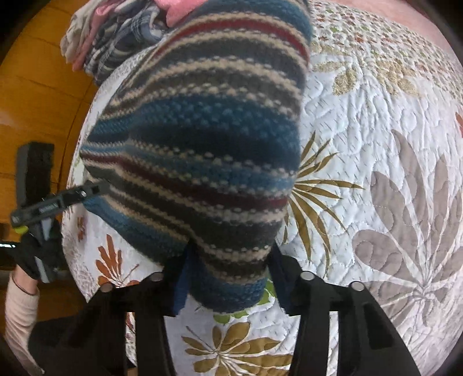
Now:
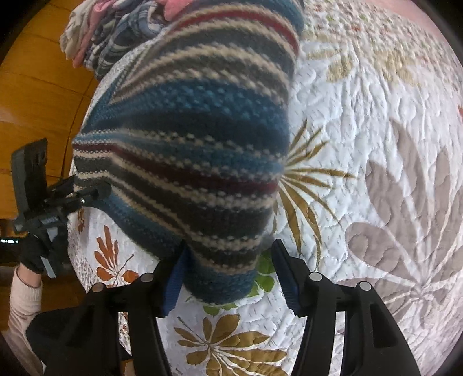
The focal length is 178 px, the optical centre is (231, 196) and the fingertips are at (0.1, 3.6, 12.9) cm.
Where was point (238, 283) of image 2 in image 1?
[249, 292]
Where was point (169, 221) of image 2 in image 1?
[181, 232]
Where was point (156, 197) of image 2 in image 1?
[167, 210]
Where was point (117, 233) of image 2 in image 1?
[121, 242]
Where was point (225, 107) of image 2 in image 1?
[244, 126]
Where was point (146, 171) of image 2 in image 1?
[156, 185]
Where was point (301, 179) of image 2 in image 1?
[311, 190]
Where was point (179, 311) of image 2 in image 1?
[187, 320]
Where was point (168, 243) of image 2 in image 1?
[178, 253]
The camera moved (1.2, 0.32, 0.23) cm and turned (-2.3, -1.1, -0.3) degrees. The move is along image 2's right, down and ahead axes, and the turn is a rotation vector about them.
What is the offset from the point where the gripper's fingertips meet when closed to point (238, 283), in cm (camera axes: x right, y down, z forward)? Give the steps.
Same point in image 1: (249, 292)
Lens distortion: too large to triangulate
Depth by eye ≈ 11.1 cm
Right of the camera ≈ 0.5 cm
Down from the camera ≈ 5.9 cm
Offset = (right, down, depth) - fingertips = (0.5, 5.9, 11.1) - (0.1, 3.6, 12.9) = (0.4, 2.3, -1.8) cm
Between the fingers? maybe
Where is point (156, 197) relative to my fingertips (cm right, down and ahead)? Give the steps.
Same point in image 1: (167, 210)
Lens distortion: too large to triangulate
Depth by eye ≈ 11.5 cm
Right of the camera ≈ -5.2 cm
Down from the camera ≈ 0.1 cm
Offset = (right, down, depth) - fingertips = (-5.2, 0.1, 11.5) - (0.1, 3.6, 12.9) = (-5.3, -3.5, -1.4) cm
Between the fingers? no
